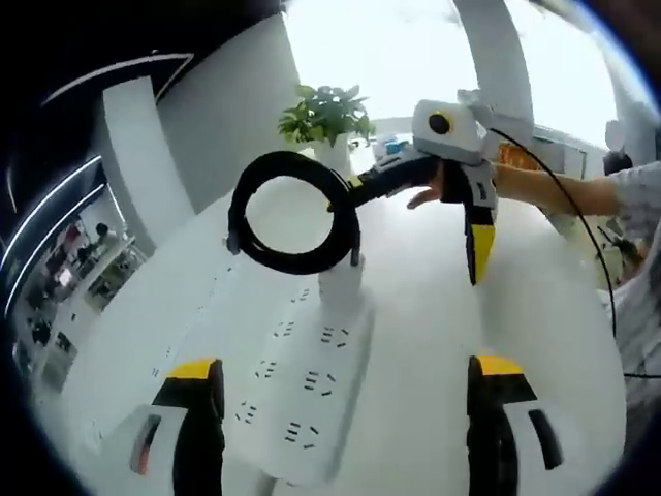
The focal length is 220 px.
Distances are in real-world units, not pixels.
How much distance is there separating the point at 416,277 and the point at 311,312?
128mm

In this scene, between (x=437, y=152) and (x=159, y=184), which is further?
(x=159, y=184)

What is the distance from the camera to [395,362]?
171 millimetres

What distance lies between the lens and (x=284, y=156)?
123 millimetres

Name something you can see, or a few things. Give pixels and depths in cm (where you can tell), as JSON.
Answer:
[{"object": "coiled black cable", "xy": [294, 212]}, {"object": "desk", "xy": [434, 341], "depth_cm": 17.7}, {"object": "white power strip", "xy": [310, 377], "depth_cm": 17.1}]

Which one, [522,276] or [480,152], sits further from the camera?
[522,276]

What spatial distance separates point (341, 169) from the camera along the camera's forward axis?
2.373 feet

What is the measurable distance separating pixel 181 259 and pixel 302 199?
1.171 feet

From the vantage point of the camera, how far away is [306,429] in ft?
0.43

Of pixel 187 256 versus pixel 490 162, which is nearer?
pixel 490 162

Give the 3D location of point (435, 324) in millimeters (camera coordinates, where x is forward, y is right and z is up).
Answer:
(190, 91, -62)

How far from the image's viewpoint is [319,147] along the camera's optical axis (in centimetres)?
71.8

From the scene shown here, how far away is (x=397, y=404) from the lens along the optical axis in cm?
14.0

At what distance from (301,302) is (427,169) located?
0.21 m

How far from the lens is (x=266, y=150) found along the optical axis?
2096 millimetres

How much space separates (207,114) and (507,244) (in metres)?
2.96

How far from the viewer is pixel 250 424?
0.14 meters

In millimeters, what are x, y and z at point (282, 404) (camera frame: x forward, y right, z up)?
(153, -50, -123)
